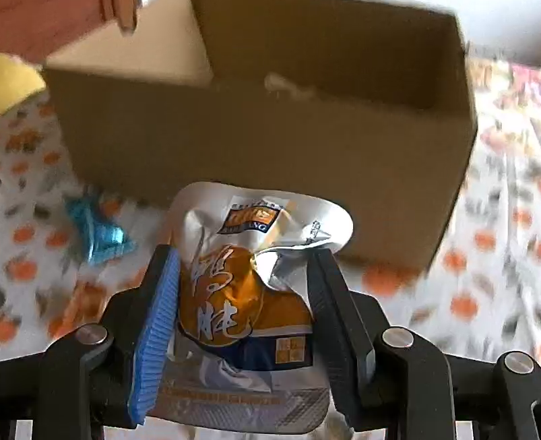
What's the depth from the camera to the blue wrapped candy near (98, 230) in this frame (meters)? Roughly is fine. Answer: 0.29 m.
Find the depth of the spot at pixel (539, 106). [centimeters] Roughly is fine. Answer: 95 cm.
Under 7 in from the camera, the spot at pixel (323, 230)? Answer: Yep.
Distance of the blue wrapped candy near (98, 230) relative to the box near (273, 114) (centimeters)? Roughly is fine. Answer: 16 cm.
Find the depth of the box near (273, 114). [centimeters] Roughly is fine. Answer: 22 cm.
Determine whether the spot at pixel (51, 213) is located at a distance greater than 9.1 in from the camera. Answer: Yep.
